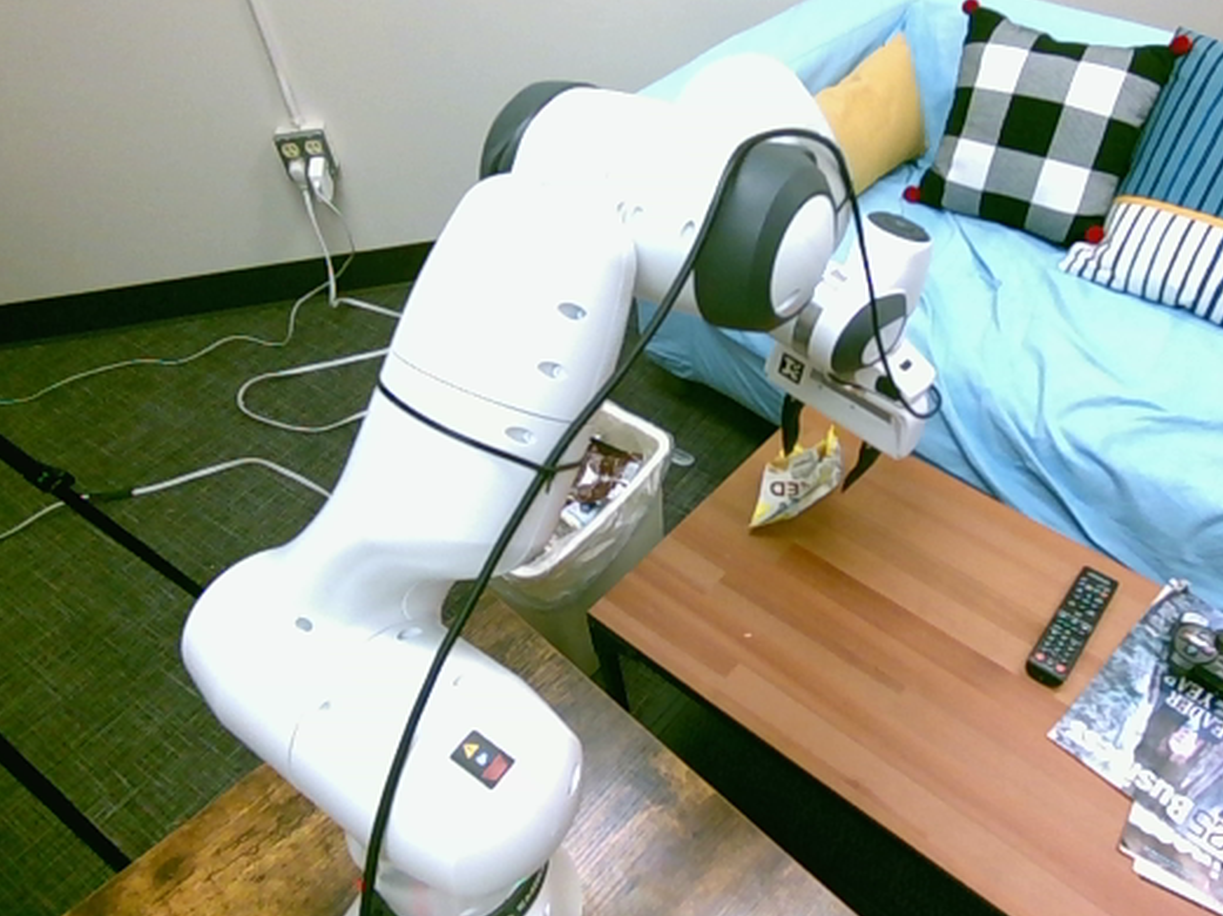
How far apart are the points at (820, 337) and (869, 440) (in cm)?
21.5
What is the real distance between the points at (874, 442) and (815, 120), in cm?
51.8
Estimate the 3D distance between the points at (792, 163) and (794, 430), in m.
0.655
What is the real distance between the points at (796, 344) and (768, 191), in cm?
42.8
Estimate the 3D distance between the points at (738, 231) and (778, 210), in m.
0.023
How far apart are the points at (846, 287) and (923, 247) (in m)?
0.101
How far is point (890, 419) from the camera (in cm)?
100.9
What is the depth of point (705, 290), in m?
0.484
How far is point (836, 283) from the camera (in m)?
0.861
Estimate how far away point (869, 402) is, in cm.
101.7
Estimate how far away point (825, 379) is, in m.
1.043
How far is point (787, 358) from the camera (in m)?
1.062
